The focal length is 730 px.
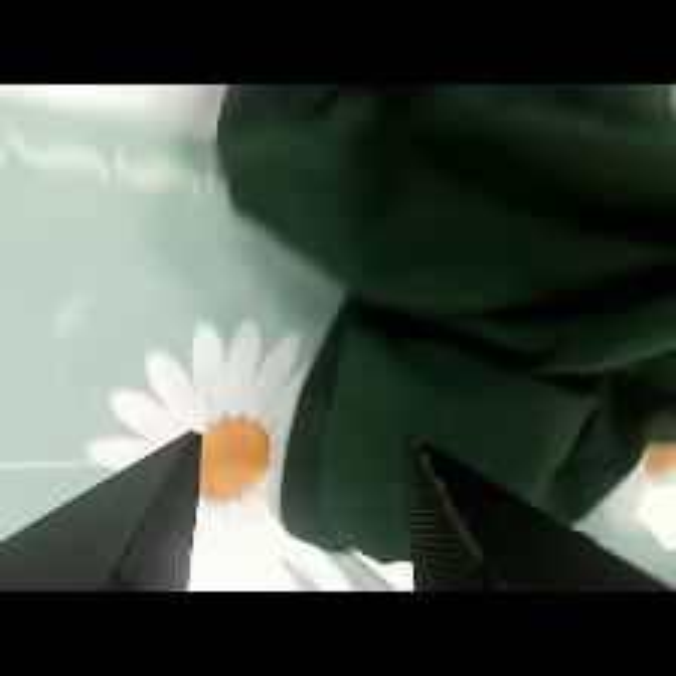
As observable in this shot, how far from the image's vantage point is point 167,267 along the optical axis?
27.8cm

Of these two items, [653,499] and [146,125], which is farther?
[653,499]

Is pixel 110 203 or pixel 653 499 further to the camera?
pixel 653 499

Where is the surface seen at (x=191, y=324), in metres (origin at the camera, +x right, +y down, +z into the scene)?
(-0.049, -0.010, 0.285)

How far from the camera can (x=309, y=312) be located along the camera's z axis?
0.312 m

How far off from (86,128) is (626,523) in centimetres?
40.8

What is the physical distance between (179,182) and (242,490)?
0.130 m

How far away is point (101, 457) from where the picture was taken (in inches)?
10.83

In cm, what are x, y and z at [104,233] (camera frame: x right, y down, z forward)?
(-7.7, -4.2, 26.4)

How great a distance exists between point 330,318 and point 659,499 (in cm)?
30.6

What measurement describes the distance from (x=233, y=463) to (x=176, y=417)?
34 mm

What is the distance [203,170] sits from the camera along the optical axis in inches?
11.03

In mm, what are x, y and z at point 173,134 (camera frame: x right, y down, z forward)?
(-53, -81, 273)

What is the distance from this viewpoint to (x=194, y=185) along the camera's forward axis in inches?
10.98

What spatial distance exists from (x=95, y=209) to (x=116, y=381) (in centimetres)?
6.4

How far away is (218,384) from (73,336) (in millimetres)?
61

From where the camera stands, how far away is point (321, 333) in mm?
316

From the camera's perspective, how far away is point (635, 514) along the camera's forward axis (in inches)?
18.84

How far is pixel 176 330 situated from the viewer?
0.928 ft

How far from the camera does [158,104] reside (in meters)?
0.268

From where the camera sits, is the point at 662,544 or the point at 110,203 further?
the point at 662,544
